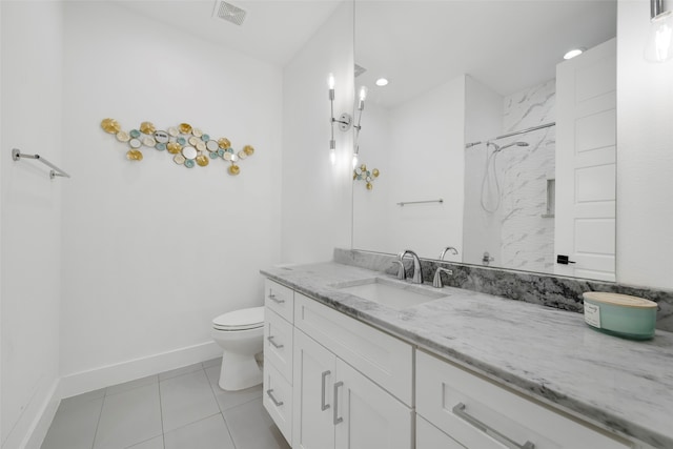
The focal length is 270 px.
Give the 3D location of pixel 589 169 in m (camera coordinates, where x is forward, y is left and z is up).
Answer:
(0.84, -0.80, 0.17)

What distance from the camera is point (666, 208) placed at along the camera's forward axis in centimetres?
70

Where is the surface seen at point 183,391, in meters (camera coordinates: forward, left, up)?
(1.76, 1.01, -1.11)

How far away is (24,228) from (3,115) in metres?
0.49

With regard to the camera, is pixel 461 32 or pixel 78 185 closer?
pixel 461 32

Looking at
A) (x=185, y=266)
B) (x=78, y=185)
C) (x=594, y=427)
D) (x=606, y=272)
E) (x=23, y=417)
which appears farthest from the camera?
(x=185, y=266)

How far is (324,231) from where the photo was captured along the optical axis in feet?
6.55

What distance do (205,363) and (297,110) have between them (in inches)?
87.9

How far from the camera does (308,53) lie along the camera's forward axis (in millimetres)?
2217

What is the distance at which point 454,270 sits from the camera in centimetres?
115

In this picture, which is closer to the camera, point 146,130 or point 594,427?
point 594,427

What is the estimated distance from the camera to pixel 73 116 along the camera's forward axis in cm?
172

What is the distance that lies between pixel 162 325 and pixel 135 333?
17cm

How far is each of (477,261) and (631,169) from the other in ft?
1.74

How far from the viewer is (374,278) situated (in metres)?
1.37

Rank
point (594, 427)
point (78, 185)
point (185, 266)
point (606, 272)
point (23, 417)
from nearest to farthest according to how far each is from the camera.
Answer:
1. point (594, 427)
2. point (606, 272)
3. point (23, 417)
4. point (78, 185)
5. point (185, 266)

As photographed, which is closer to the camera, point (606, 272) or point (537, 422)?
point (537, 422)

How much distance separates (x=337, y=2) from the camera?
1.85 m

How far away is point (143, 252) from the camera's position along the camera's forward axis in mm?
1948

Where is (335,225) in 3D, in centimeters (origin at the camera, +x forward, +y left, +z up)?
(189, 0, -1)

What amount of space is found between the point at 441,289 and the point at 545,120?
72 centimetres

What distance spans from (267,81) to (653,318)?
2806 mm

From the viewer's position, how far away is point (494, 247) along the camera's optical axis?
1.05 metres
